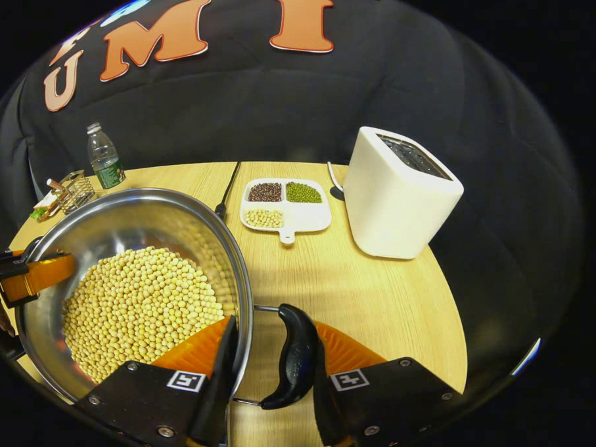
How long would a straight line from the pot located at column 133, row 218 to the spot at pixel column 263, row 340 be in meters?
That's roughly 0.222 m.
Which is at a greater distance from the camera, the pot located at column 133, row 218 or the spot at pixel column 229, row 145?
The spot at pixel column 229, row 145 is deeper.
Give me the depth of the spot at pixel column 108, row 223. I need it in meters.
Roughly 0.169 m from the viewpoint.
